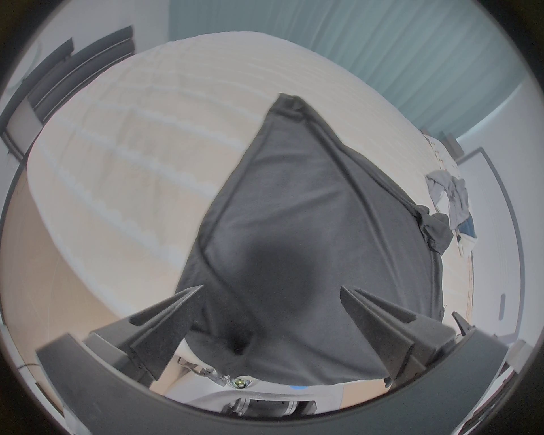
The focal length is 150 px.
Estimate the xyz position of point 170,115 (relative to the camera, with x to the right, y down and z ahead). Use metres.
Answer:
(-0.153, -0.158, 0.168)

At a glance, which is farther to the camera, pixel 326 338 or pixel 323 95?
pixel 323 95

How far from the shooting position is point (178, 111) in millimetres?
173

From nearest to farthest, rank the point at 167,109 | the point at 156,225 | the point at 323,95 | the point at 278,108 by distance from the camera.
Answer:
the point at 156,225
the point at 167,109
the point at 278,108
the point at 323,95

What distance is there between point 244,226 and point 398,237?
0.272 m

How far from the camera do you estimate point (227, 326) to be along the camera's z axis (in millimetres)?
112

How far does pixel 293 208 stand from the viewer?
6.72 inches

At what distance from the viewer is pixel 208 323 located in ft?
0.356

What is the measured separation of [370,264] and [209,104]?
350 mm

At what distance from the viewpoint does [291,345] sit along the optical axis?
0.120 m

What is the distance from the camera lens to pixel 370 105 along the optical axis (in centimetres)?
44.6

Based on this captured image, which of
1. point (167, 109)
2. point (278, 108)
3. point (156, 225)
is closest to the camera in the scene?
point (156, 225)

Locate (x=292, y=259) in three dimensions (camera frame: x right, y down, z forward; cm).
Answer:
(2.3, 4.3, 15.0)

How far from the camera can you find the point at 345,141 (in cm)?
26.0

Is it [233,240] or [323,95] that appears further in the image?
[323,95]

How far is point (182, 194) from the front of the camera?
0.143 m

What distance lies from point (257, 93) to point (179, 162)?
0.696ft

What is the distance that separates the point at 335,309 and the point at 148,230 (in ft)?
0.719

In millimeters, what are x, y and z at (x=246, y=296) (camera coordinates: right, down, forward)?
(-23, 73, 126)

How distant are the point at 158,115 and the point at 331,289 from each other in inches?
13.40

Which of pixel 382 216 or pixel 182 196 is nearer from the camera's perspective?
pixel 182 196

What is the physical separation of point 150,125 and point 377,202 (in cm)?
38.3

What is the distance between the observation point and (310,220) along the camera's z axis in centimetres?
17.2
